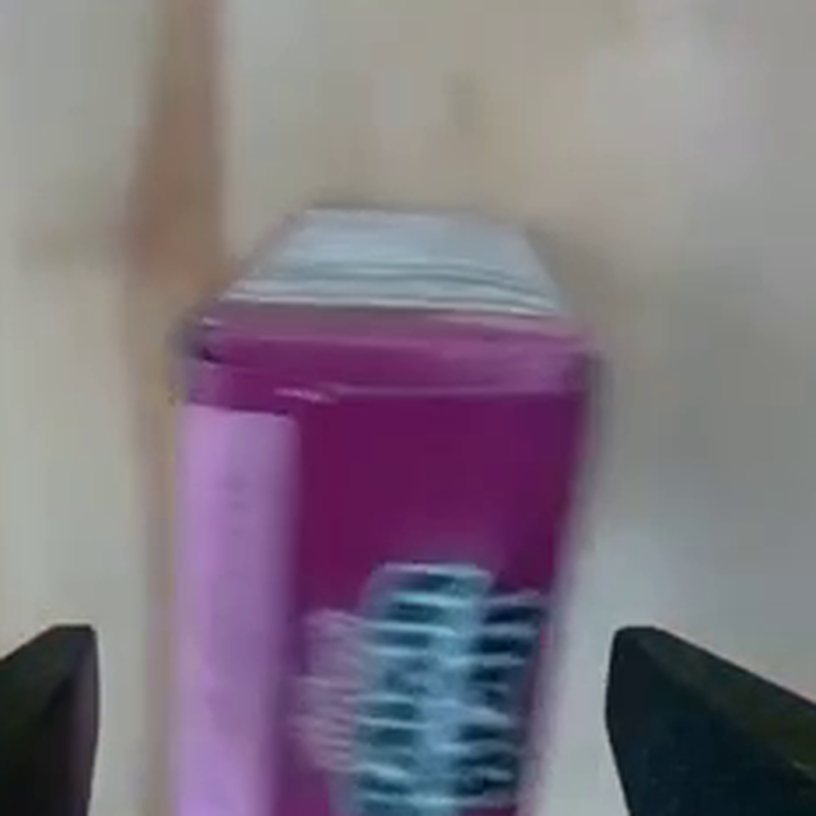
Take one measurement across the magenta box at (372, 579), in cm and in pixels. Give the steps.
True size: about 3.7 cm
Opposite edges: (181, 564), (558, 595)
Apparent size = sqrt((558 - 181)^2 + (595 - 564)^2) = 378 px
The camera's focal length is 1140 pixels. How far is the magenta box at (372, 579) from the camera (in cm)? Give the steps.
Distance from the camera = focal length * true size / apparent size = 1140 * 3.7 / 378 = 11.2 cm
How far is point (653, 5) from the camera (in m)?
0.20
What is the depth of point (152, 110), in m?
0.22
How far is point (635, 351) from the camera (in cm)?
22.4
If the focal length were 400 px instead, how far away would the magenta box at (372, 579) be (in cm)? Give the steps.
Distance from the camera = focal length * true size / apparent size = 400 * 3.7 / 378 = 3.9 cm
